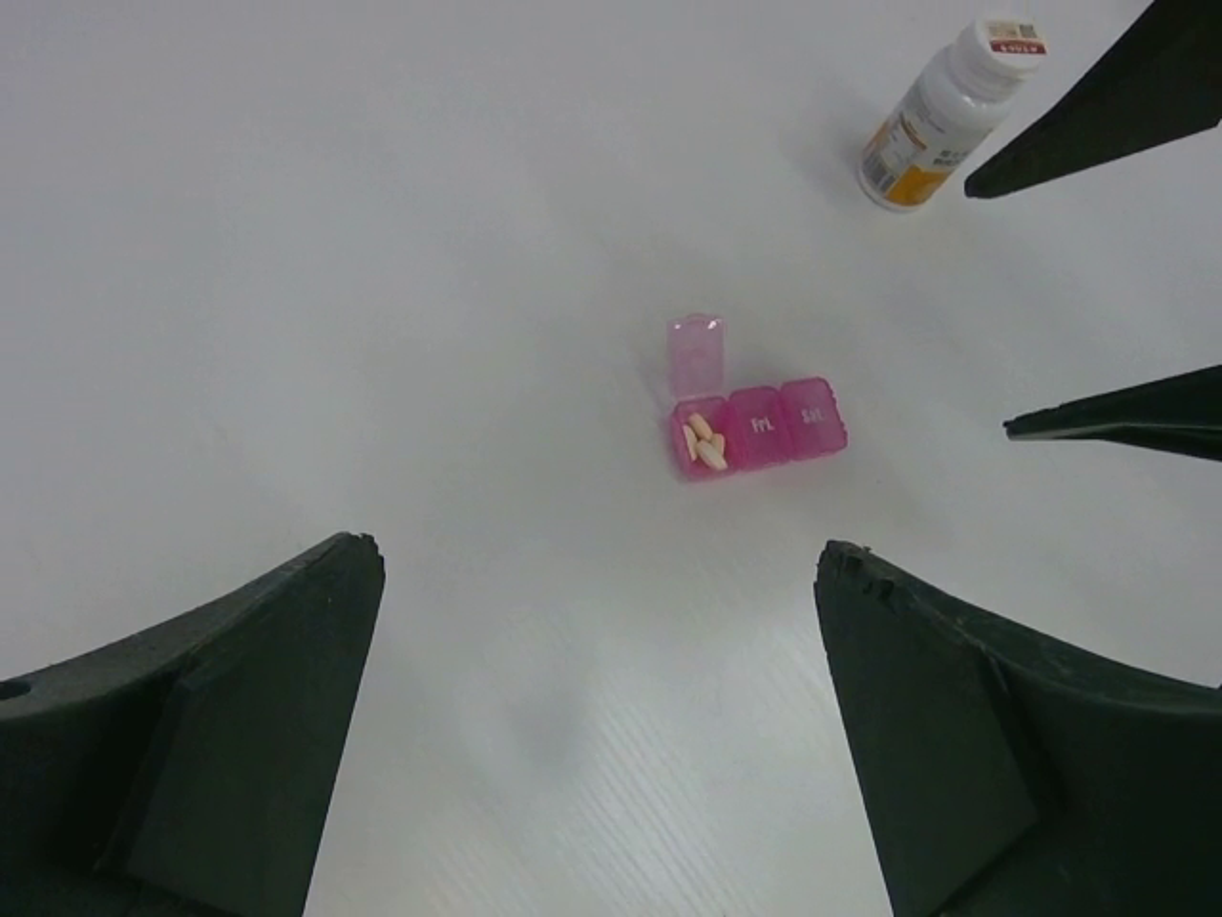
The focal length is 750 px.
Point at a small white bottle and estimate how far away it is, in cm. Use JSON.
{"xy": [961, 96], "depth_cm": 37.5}
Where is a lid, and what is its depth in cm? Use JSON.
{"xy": [694, 335], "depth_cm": 35.4}
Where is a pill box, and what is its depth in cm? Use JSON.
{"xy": [770, 425], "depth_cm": 36.8}
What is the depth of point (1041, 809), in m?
0.07
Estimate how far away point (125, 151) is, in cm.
37.3
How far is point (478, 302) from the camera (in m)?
0.38
